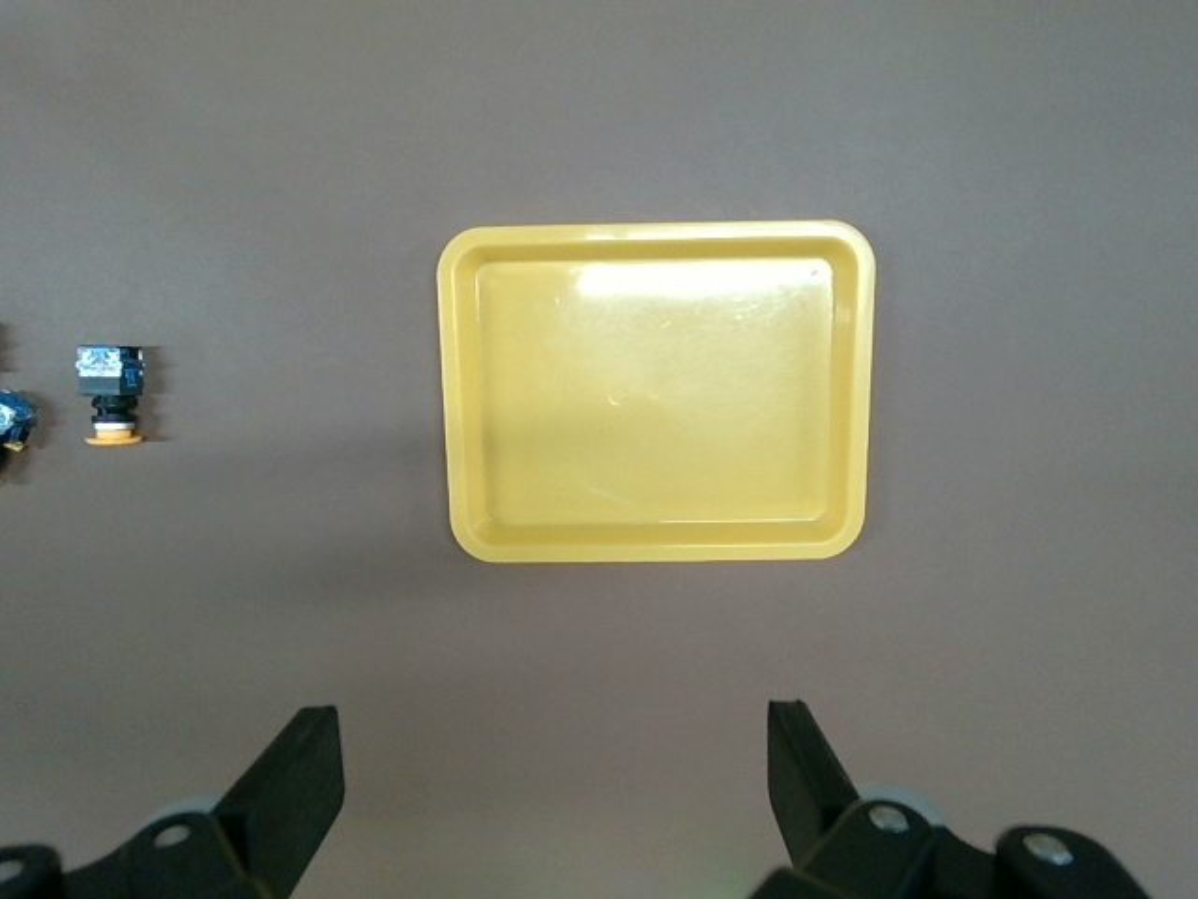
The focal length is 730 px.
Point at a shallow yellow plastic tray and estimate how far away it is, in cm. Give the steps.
Position in the image: (659, 383)
Endpoints: (444, 395), (869, 388)
Size in pixels = sqrt((869 - 444)^2 + (395 - 388)^2) = 425 px
Physical size ≈ 33.3 cm
Depth = focal length * physical size / size in pixels = 730 * 33.3 / 425 = 57.2 cm
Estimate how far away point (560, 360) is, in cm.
58.8
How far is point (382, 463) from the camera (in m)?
0.606
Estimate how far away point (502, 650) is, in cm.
63.1
